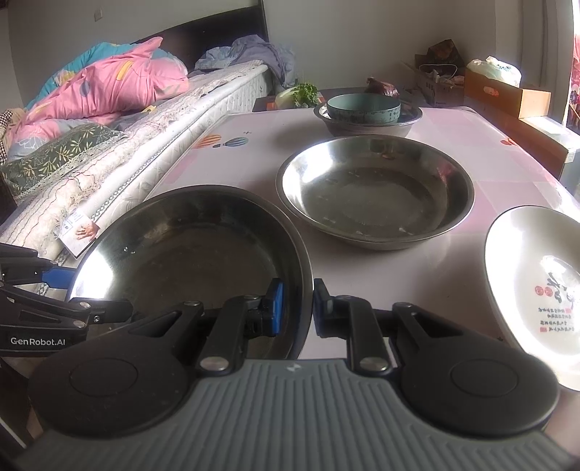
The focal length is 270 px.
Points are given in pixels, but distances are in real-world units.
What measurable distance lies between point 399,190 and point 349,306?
0.722 ft

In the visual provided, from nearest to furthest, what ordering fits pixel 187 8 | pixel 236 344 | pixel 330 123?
pixel 236 344 → pixel 330 123 → pixel 187 8

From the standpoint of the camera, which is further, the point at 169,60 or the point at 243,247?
the point at 169,60

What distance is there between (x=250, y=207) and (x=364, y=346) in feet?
0.435

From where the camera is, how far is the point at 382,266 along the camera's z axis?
0.681 feet

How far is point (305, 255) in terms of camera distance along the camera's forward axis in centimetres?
14.4

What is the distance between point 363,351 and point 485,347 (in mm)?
34

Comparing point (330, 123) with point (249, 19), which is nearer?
point (330, 123)

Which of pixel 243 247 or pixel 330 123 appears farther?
pixel 330 123

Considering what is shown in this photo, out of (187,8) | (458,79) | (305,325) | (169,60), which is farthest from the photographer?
(187,8)

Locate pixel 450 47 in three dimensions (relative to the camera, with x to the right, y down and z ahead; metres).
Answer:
(1.027, -1.136, 1.272)

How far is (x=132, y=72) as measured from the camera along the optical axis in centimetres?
64.4

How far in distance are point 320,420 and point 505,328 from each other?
14.4cm

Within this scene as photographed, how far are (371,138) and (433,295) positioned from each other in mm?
207

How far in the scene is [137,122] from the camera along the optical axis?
1.849ft

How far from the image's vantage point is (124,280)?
17.9cm

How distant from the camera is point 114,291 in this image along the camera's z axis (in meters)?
0.171

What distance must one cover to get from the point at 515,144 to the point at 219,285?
1.724 ft

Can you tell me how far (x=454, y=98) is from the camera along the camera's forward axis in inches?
51.54

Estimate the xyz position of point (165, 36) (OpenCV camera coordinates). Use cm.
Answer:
(-96.4, -139.3, 151.8)

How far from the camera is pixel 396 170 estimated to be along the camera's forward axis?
0.301 metres

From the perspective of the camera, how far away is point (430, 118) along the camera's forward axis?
0.454 m

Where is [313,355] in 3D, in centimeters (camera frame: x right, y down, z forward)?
(1.2, 8.5, 15.7)
